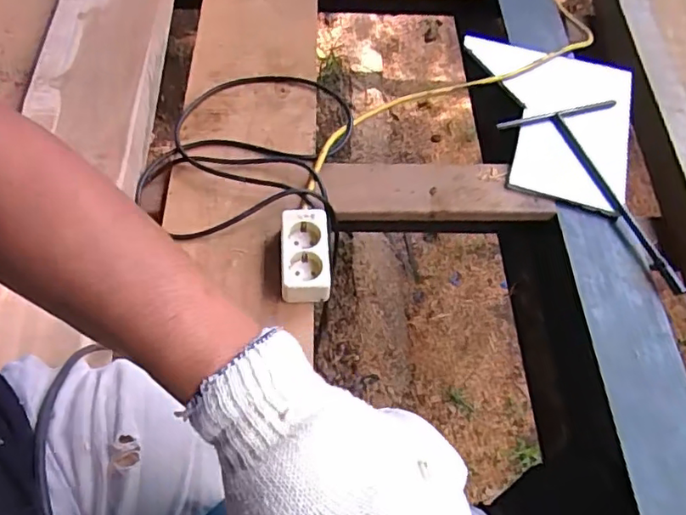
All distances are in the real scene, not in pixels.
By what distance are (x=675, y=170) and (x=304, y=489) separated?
0.954 m

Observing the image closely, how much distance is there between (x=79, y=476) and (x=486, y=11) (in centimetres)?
107.6

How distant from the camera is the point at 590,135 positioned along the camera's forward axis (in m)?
0.872

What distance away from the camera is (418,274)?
6.143ft

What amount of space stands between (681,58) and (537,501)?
0.869m

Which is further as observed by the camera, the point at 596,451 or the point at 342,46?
the point at 342,46

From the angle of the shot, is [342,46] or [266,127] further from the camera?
[342,46]

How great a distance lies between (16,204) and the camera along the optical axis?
0.267 meters

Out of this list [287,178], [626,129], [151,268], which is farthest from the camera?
[626,129]

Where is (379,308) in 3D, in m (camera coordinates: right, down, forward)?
(0.112, 0.155, 1.750)

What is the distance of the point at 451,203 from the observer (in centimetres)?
79.2

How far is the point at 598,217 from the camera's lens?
0.791 metres

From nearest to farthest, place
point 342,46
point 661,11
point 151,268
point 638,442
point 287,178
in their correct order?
point 151,268 < point 638,442 < point 287,178 < point 661,11 < point 342,46

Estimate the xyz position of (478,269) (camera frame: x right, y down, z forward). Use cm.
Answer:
(44.6, 4.1, 191.1)

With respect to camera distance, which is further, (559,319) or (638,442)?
(559,319)

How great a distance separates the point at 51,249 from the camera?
26.7cm

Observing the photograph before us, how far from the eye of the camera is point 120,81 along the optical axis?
0.773m

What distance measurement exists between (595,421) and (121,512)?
0.648 m

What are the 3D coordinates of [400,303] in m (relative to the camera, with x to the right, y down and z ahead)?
(0.177, 0.144, 1.784)

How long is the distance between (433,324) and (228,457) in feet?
5.085

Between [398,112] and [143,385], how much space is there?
2.065 m

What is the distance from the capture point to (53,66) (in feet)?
2.525

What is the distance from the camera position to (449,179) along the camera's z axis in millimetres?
811
